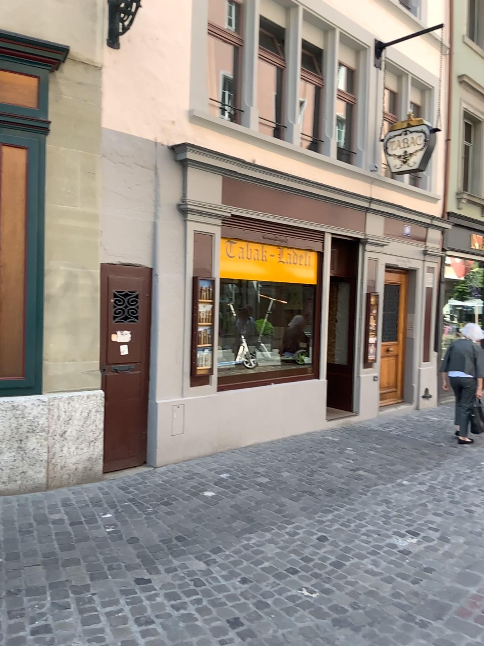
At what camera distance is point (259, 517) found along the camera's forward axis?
13.4 feet

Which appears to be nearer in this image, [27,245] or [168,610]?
[168,610]

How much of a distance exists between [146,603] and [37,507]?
1566 millimetres

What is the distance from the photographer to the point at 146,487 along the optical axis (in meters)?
4.58

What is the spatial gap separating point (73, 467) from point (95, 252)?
6.06ft

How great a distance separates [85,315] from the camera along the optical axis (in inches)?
184

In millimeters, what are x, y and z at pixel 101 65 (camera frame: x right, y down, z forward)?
(-1238, -2222, 4684)

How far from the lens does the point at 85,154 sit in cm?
461

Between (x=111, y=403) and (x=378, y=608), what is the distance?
2850 millimetres

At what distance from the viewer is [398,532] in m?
3.95

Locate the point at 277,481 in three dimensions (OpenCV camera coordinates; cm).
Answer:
(31, 146, 488)

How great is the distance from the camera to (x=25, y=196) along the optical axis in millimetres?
4285

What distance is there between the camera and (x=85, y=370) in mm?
4668

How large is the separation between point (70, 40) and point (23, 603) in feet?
13.7

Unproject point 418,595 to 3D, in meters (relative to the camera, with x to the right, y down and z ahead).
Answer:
(1.01, 1.59, 3.11)

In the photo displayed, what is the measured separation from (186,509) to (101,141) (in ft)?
10.5

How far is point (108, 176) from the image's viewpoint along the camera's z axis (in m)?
4.80

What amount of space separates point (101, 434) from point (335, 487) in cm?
213

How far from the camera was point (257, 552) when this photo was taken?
11.5ft
